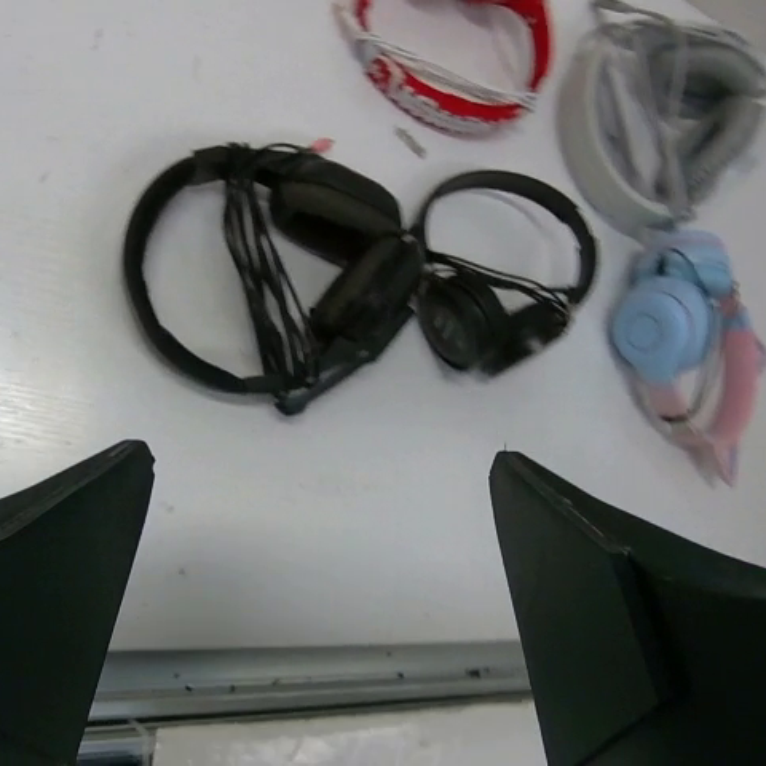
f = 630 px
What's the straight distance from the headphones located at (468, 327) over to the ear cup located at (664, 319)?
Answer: They're about 21.0 centimeters apart.
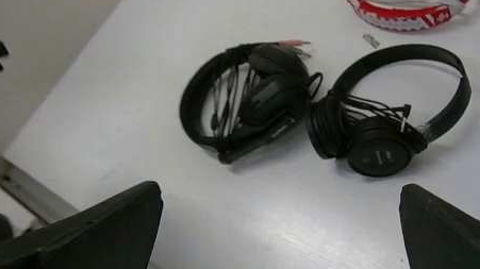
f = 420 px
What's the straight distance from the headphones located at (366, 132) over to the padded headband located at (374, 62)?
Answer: They're about 13.6 centimeters apart.
